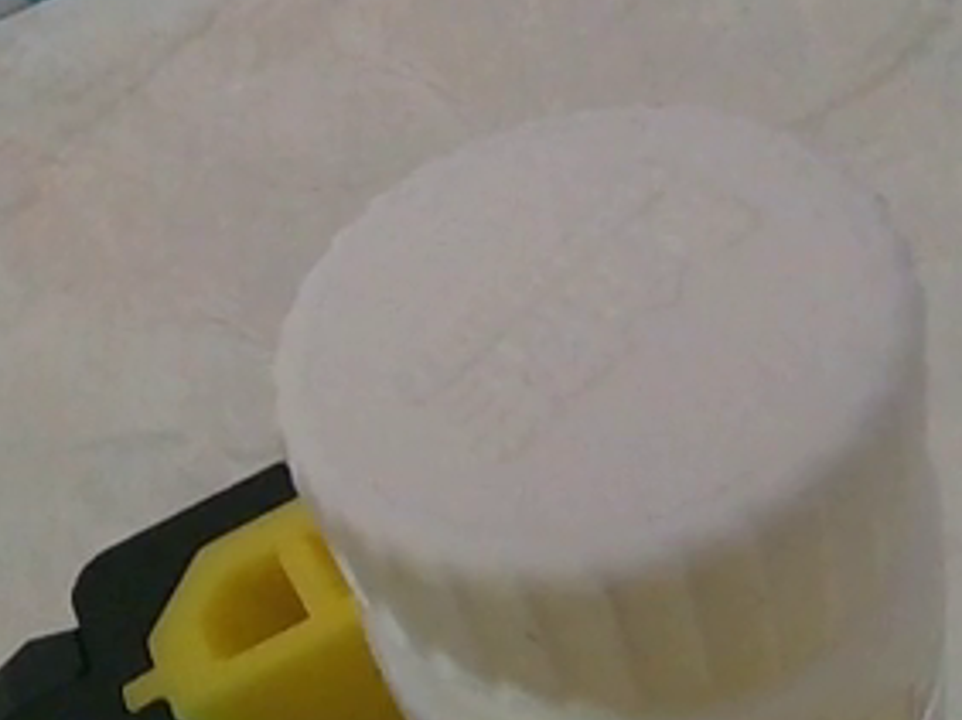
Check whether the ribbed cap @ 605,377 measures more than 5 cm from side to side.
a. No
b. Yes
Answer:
a
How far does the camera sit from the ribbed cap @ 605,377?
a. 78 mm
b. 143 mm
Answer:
a
